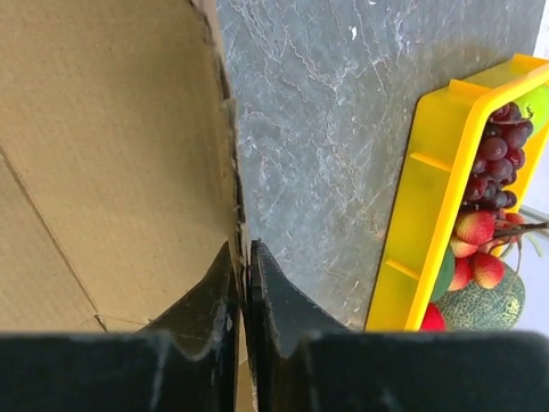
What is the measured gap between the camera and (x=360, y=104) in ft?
1.078

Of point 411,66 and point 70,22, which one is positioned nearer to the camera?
point 70,22

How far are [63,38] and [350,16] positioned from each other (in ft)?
0.594

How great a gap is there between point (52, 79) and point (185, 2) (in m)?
0.067

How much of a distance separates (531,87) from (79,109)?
386 mm

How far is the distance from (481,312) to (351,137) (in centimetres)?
33.5

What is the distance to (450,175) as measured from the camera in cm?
38.0

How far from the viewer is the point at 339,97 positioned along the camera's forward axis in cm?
30.6

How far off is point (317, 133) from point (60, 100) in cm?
17.7

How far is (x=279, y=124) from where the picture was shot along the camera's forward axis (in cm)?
27.1

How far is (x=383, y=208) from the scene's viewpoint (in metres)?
0.437

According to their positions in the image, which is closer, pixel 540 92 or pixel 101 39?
pixel 101 39

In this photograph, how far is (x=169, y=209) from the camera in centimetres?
23.2

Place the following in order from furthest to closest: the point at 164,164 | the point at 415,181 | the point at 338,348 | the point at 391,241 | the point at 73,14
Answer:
the point at 391,241 > the point at 415,181 > the point at 164,164 > the point at 73,14 > the point at 338,348

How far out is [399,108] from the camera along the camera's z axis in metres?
0.374

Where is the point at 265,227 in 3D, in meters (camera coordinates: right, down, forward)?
(-0.006, 0.014, 0.307)

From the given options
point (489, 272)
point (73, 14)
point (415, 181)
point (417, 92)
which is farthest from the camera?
point (489, 272)

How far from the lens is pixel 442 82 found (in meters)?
0.413

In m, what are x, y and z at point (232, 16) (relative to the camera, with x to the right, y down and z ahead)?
(-0.020, -0.092, 0.212)

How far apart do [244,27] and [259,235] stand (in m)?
0.138

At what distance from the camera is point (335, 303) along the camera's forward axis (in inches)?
17.72

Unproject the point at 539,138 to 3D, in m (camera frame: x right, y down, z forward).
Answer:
(0.309, -0.079, 0.531)

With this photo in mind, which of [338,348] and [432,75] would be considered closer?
[338,348]
